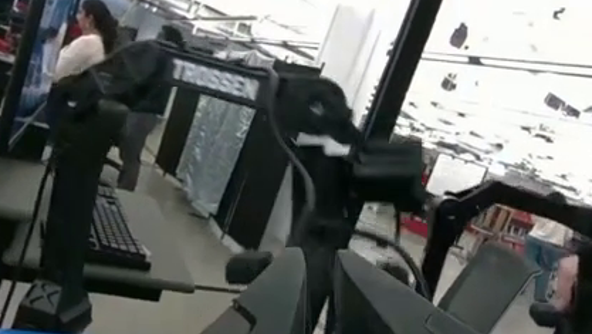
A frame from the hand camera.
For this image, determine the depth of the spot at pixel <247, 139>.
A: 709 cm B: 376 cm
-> B
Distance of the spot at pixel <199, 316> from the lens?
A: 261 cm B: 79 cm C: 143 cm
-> A
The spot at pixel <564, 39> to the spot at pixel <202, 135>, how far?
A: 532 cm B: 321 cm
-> B
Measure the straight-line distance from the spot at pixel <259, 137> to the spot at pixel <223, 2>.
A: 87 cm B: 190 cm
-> B
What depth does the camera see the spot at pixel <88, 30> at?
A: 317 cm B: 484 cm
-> A
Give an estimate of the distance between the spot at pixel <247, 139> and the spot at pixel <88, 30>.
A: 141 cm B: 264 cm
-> A
